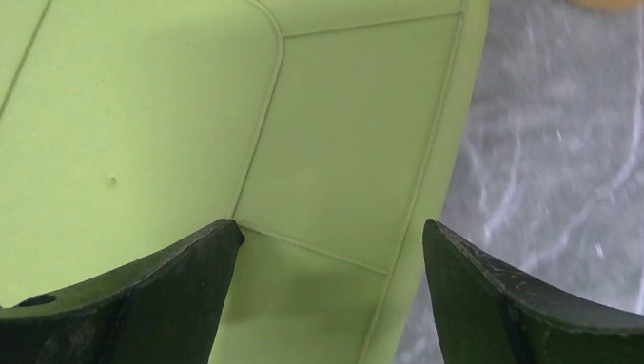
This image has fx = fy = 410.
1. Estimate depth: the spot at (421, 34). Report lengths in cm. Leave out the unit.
16.7
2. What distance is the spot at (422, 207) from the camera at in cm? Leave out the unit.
15.9
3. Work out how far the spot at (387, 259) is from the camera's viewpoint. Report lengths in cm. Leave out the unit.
16.0
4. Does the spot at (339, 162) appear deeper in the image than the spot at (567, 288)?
no
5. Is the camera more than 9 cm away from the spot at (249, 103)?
yes
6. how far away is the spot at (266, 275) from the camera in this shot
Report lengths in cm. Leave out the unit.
16.1
